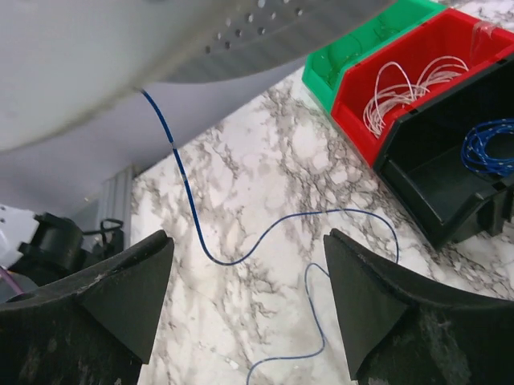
Query: From the camera's view, which side of the blue coil located at (475, 158), left or right, is farther from the gripper?
Result: Right.
Query: A puck slides from the blue coil located at (475, 158) horizontally toward the right border of the image. Will it go over the image's central vertical line?
Result: No.
Query: With pixel columns counted from the left edge, is the centre column minus the black bin located at (429, 180)'s column positive or negative?
Result: Negative.
